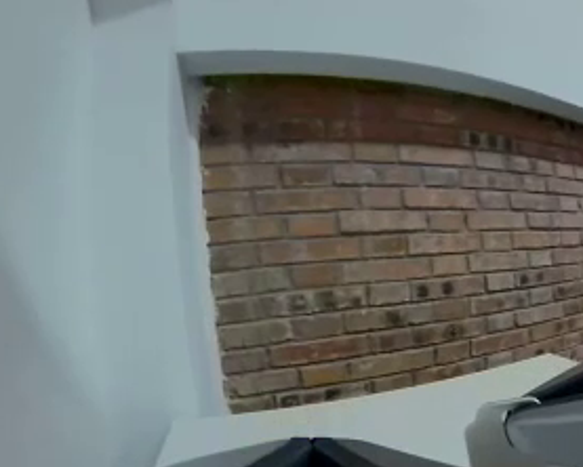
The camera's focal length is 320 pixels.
**Question:** Tell which is farther away: the spot at pixel (461, 371) or the spot at pixel (85, 230).
A. the spot at pixel (85, 230) B. the spot at pixel (461, 371)
**Answer:** B

**Question:** the depth at the spot at pixel (171, 123)?
A. 51.8 cm B. 4.9 cm C. 10.8 cm D. 23.6 cm
**Answer:** A

**Question:** In terms of depth, which comes first from the camera: the spot at pixel (184, 364) or the spot at pixel (558, 261)?
A. the spot at pixel (558, 261) B. the spot at pixel (184, 364)
**Answer:** B

